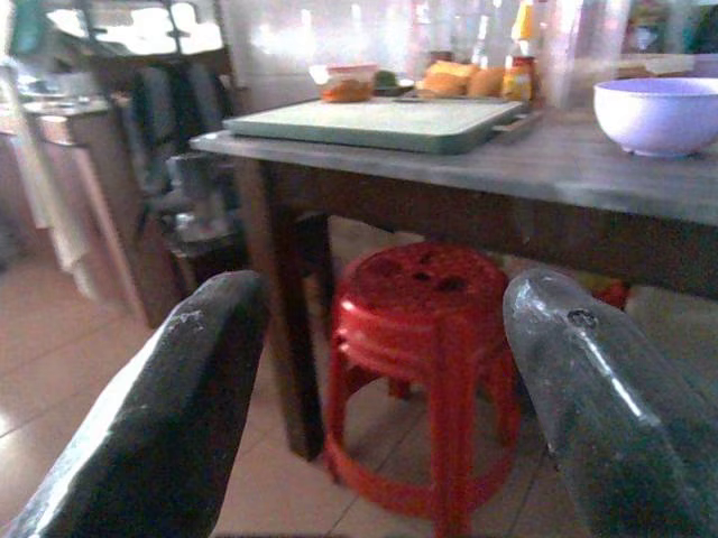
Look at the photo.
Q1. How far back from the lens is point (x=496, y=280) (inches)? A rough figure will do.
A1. 29

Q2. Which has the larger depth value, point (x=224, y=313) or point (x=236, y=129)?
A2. point (x=236, y=129)

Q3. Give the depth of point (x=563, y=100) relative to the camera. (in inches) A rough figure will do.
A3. 26

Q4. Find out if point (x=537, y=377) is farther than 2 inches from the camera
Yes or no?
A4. yes

